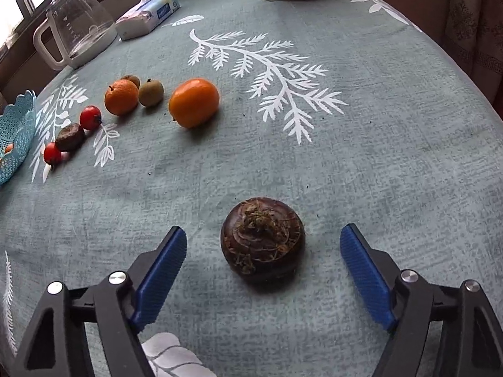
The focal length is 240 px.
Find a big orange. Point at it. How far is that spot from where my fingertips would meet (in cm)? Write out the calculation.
Where the fingertips would meet: pixel (265, 230), depth ≈ 12.9 cm
Big orange: pixel (194, 100), depth ≈ 17.2 cm
Forward = object depth − fingertip depth = 17.2 − 12.9 = 4.3 cm
Right of the fingertips ≈ -5.3 cm
Down from the fingertips ≈ -8.4 cm
Straight-line distance = √(forward² + right² + down²) = √(4.3² + (-5.3)² + (-8.4)²) = 10.8 cm
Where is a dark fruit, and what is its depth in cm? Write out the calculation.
Location: (262, 236)
Edges: (221, 248), (303, 229)
Apparent span = √((303 − 221)² + (248 − 229)²) = 84 px
True span ≈ 4.0 cm
Distance = focal length × true span / apparent span = 240 × 4.0 / 84 = 11.4 cm
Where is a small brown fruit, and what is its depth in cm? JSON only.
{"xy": [151, 91], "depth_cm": 21.3}
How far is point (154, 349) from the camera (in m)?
0.09
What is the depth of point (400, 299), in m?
0.06
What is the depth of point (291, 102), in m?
0.18
